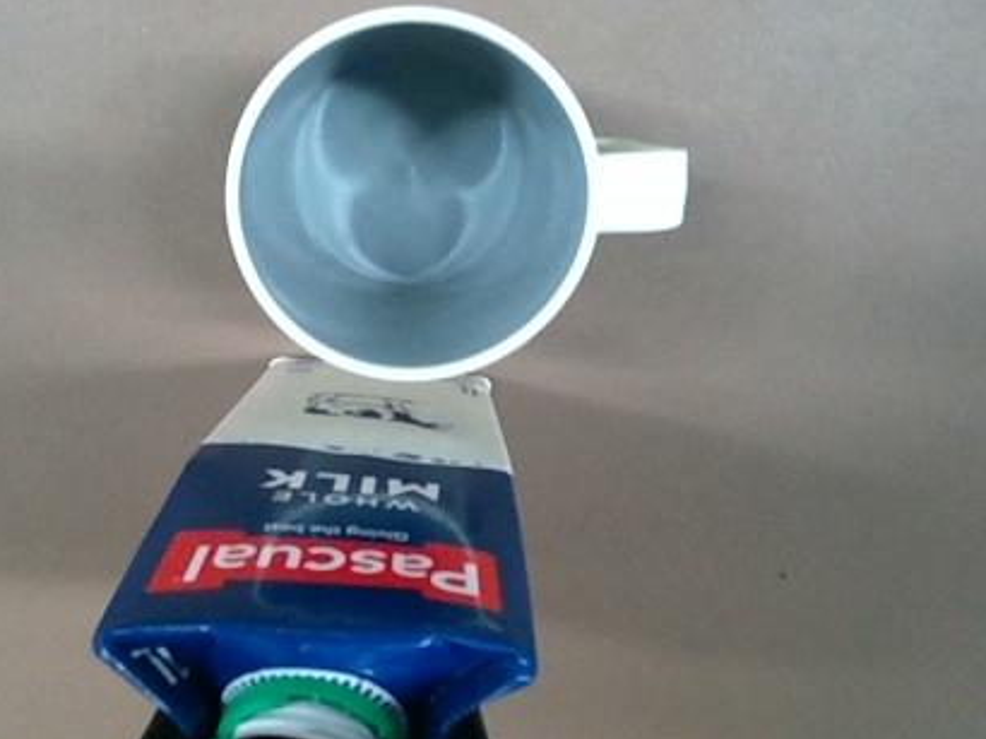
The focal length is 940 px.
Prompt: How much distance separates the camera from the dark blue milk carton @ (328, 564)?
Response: 15.7 cm

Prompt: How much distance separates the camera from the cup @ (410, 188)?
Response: 29.3 cm

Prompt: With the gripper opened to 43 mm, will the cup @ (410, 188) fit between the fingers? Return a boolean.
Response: false

